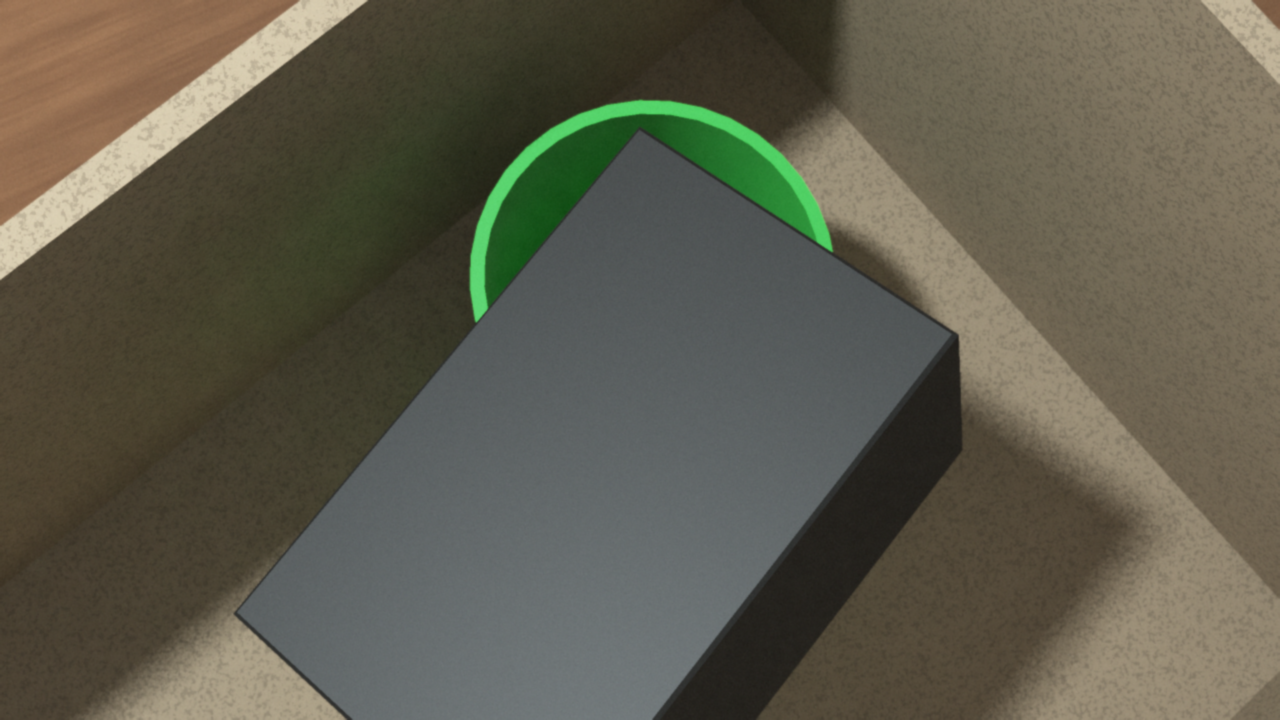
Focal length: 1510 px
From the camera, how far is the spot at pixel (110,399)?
34.0 centimeters or so.
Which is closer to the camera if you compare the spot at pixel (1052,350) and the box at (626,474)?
The box at (626,474), it seems.
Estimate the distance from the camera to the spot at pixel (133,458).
Maybe 39.1 centimeters.
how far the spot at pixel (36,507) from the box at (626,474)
They're about 19.0 centimeters apart.
